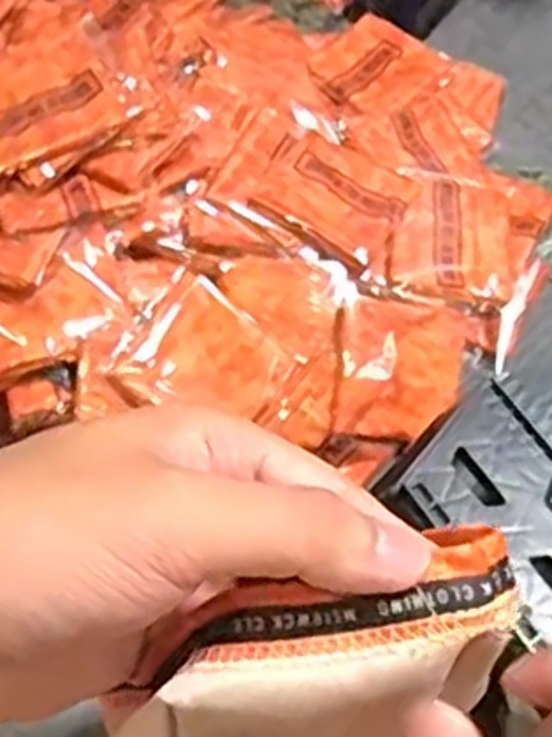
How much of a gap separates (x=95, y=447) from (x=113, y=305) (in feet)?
2.135

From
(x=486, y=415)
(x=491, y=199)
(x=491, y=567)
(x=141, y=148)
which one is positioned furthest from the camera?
(x=491, y=199)

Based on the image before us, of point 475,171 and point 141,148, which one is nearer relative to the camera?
point 141,148

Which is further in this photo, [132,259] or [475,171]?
[475,171]

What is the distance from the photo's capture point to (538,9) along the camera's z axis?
3.793ft

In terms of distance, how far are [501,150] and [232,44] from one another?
0.296m

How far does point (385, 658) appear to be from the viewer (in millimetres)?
231

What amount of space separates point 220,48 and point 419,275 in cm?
30.8

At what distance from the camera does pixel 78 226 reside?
2.794 feet

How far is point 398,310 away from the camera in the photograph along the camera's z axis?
2.974 ft

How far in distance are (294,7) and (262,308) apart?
1.336ft

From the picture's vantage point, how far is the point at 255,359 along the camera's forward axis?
874 millimetres

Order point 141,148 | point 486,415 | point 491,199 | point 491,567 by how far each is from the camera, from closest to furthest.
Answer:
1. point 491,567
2. point 486,415
3. point 141,148
4. point 491,199

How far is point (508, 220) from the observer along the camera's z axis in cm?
96.5

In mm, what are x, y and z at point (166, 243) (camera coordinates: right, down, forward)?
(-98, -112, 913)

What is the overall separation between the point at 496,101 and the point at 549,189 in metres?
0.135

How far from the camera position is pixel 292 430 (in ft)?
2.839

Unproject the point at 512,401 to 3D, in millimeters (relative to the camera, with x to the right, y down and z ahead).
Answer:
(165, 23, 684)

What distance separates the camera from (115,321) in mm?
861

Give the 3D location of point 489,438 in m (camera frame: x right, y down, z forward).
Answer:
(0.146, 0.048, 0.673)

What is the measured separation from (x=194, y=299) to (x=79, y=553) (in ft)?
2.191

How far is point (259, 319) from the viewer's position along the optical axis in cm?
91.2

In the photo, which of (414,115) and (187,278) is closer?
(187,278)
